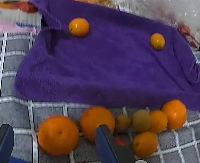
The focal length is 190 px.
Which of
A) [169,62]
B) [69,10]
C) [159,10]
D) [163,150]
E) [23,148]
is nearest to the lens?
[23,148]

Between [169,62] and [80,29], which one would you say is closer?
[80,29]

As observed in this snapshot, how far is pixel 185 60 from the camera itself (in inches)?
15.20

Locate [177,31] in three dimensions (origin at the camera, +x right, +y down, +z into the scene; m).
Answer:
(0.199, -0.120, 0.429)

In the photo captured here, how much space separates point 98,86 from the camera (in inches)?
8.69

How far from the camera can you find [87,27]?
308 millimetres

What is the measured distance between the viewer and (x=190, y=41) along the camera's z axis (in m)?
0.489

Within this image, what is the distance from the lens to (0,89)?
198mm

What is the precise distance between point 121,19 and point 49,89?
0.817ft

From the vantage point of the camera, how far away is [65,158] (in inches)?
7.19

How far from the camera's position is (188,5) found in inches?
15.74

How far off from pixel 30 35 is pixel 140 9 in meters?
0.268

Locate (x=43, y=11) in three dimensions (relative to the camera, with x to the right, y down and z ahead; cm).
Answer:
(-8.5, -11.1, 27.2)

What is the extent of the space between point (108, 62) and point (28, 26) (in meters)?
0.149

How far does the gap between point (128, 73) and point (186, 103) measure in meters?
0.119

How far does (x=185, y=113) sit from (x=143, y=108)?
0.069 meters

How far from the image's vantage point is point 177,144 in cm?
25.7

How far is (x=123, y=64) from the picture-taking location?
0.315 metres

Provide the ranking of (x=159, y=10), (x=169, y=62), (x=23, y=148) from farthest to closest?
1. (x=159, y=10)
2. (x=169, y=62)
3. (x=23, y=148)

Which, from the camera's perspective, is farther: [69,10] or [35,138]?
[69,10]

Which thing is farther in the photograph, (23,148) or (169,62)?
(169,62)

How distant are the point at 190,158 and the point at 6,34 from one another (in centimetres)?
34.9

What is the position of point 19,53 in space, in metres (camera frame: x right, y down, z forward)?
(-0.111, -0.040, 0.240)
